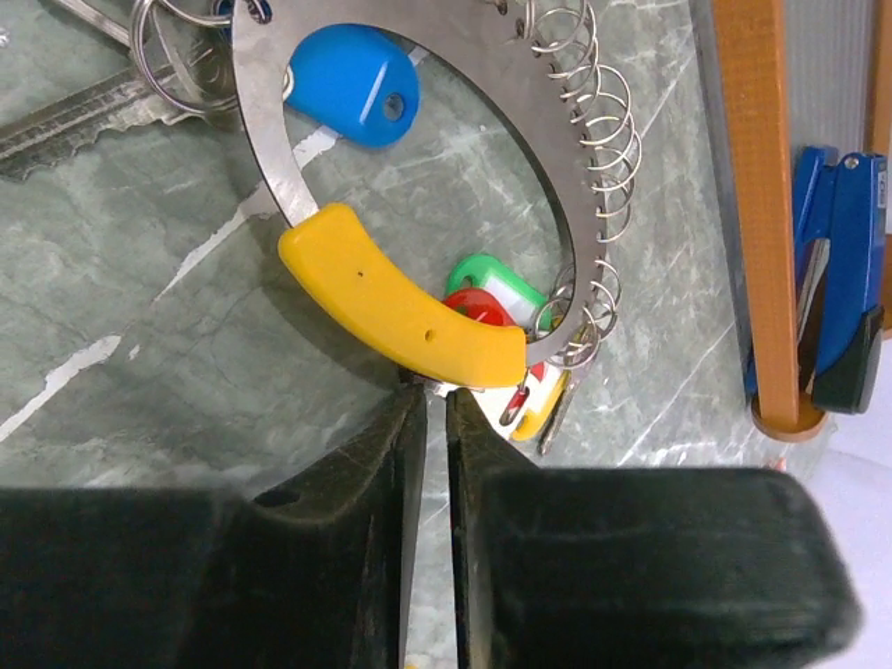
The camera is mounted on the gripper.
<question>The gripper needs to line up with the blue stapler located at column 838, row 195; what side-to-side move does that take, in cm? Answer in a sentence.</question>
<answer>The lateral offset of the blue stapler located at column 838, row 195 from the gripper fingertips is 20.8 cm right.</answer>
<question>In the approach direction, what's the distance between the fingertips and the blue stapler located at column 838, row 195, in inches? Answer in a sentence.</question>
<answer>Only counting the approach direction, the blue stapler located at column 838, row 195 is forward of the fingertip plane by 6.3 in.</answer>
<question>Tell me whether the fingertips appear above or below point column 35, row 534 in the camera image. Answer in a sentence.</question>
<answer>The fingertips appear above point column 35, row 534 in the camera image.</answer>
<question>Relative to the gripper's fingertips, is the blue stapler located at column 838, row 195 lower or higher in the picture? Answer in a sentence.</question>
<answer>The blue stapler located at column 838, row 195 is higher in the picture.</answer>
